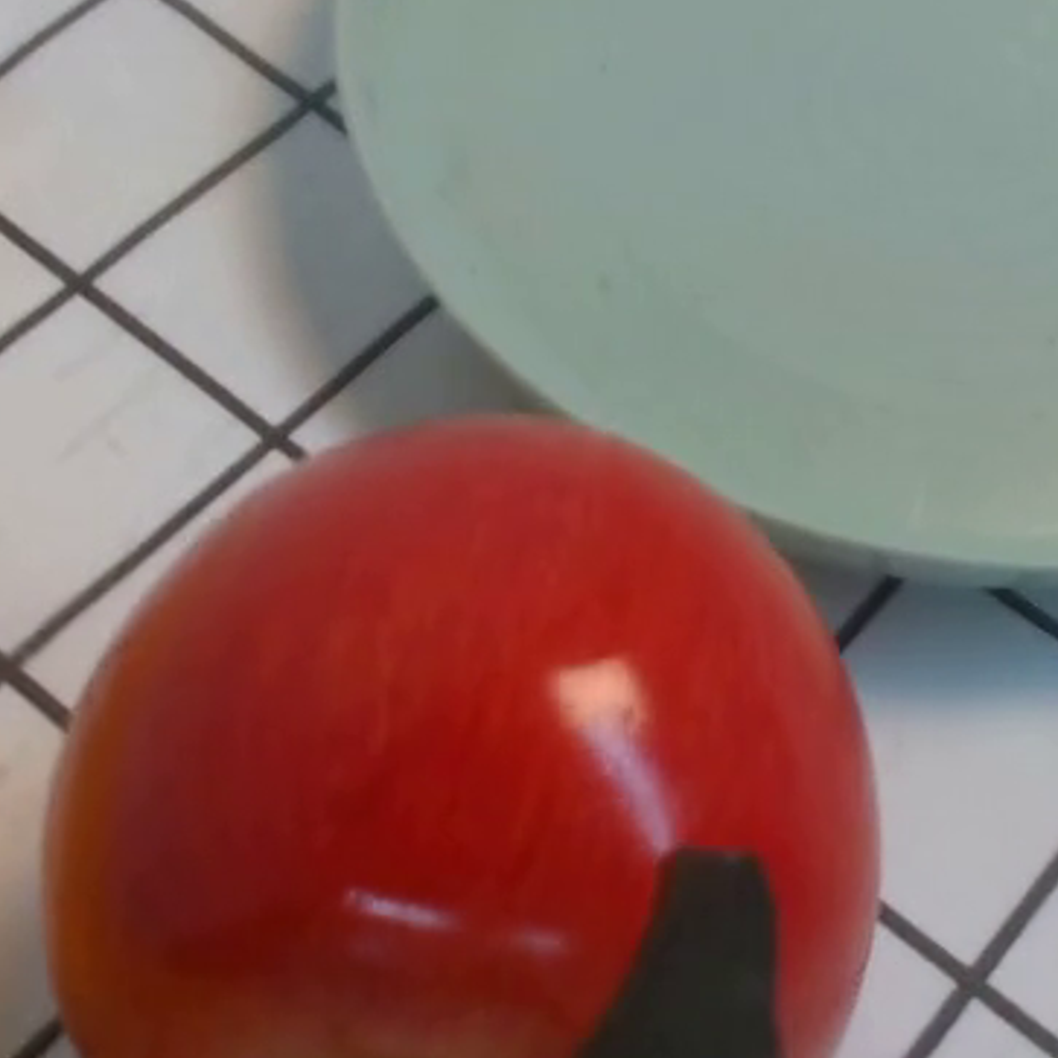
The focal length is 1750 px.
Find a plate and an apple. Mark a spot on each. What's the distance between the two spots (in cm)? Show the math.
Plate: at (1012, 231), depth ~ 25.2 cm
Apple: at (392, 756), depth ~ 13.5 cm
Offset across the image ~ 9.7 cm
Depth offset = 25.2 - 13.5 = 11.7 cm
Straight-line distance = sqrt(offset across the image**2 + depth offset**2) = sqrt(9.7**2 + 11.7**2) = 15.2 cm
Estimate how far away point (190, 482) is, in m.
0.236
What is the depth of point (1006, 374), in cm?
24.0
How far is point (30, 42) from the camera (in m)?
0.273
